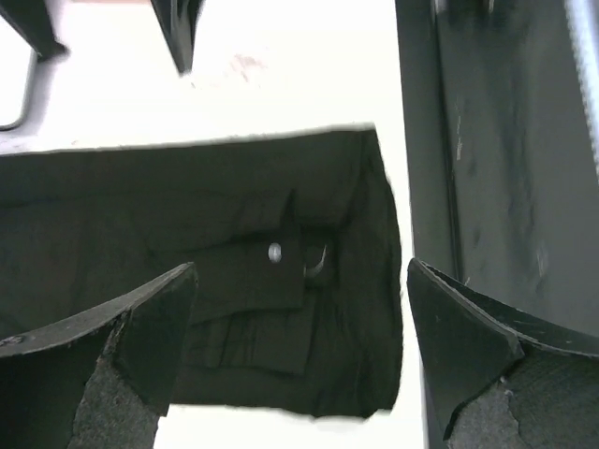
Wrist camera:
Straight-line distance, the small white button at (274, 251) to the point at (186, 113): 19 centimeters.
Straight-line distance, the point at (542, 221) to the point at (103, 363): 32 centimeters.
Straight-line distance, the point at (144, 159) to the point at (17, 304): 21 centimeters.
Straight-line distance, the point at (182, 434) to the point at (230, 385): 7 centimeters.
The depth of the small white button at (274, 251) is 33 centimeters.
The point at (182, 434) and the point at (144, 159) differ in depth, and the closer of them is the point at (182, 434).
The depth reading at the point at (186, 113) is 40 centimeters.
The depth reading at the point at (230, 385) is 33 centimeters.
